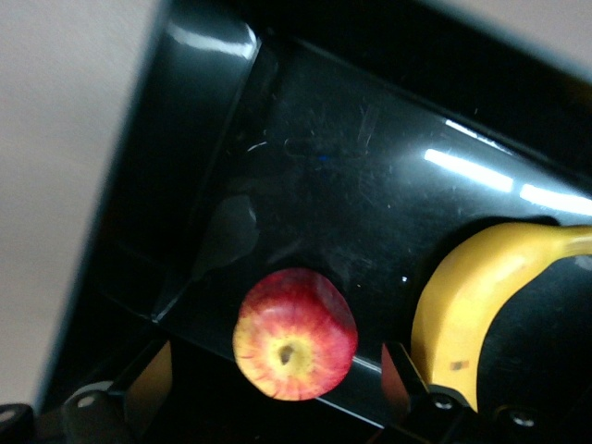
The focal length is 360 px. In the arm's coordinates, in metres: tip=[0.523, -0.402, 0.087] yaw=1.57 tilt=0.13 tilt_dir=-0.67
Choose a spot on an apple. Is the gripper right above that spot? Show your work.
Apple: pixel (294, 338)
Where the gripper would land: (282, 339)
Error right in the picture ≈ 0.006 m
Error up in the picture ≈ 0.001 m
Picture right, in the arm's axes = (cos(yaw), sin(yaw)) = (cos(1.57), sin(1.57)) = (0.001, 1.000)
Picture up, in the arm's axes = (-sin(yaw), cos(yaw)) = (-1.000, 0.001)
Move = error right × picture right + error up × picture up = 0.006 × (0.001, 1.000) + 0.001 × (-1.000, 0.001) = (-0.001, 0.006) m
Target = tip + move = (0.523, -0.402) + (-0.001, 0.006) = (0.522, -0.396) m
Length of the move = √((-0.001)² + 0.006²) = 0.006 m
Lined up (within 0.02 m)? 0.006 < 0.02, so yes
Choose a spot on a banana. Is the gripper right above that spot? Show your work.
Banana: pixel (475, 279)
Where the gripper would land: (282, 339)
Error right in the picture ≈ 0.107 m
Error up in the picture ≈ 0.022 m
Picture right, in the arm's axes = (cos(yaw), sin(yaw)) = (cos(1.57), sin(1.57)) = (0.001, 1.000)
Picture up, in the arm's axes = (-sin(yaw), cos(yaw)) = (-1.000, 0.001)
Move = error right × picture right + error up × picture up = 0.107 × (0.001, 1.000) + 0.022 × (-1.000, 0.001) = (-0.022, 0.107) m
Target = tip + move = (0.523, -0.402) + (-0.022, 0.107) = (0.501, -0.295) m
Length of the move = √((-0.022)² + 0.107²) = 0.109 m
Lined up (within 0.02 m)? 0.109 ≥ 0.02, so no
